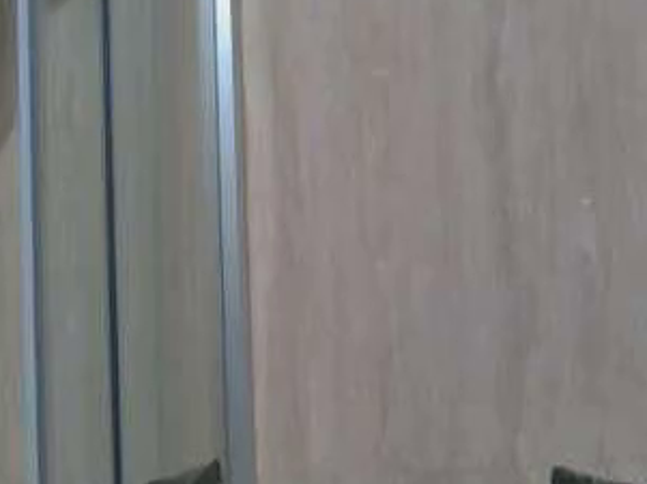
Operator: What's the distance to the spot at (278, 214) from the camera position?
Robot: That's 38.0 inches.
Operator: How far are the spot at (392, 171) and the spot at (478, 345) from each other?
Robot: About 8.4 inches apart.
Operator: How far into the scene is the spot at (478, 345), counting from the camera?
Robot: I'd say 36.7 inches.
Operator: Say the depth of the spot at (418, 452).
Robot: Roughly 36.3 inches from the viewpoint.
